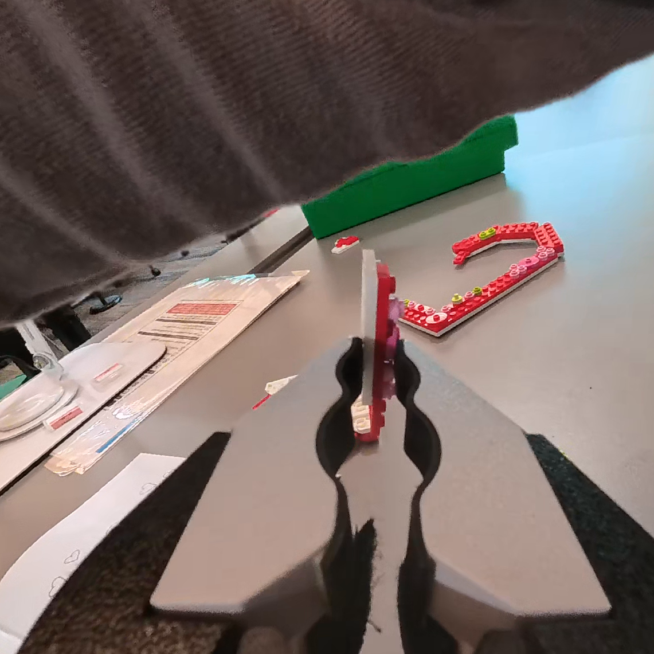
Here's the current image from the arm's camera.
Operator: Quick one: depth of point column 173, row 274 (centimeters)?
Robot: 405 cm
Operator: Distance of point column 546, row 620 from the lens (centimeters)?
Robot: 5 cm
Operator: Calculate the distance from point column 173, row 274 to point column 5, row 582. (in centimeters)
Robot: 396 cm
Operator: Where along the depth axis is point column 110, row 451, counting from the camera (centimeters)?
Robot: 36 cm
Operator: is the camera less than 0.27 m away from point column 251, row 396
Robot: no
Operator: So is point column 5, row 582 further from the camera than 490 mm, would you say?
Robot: no
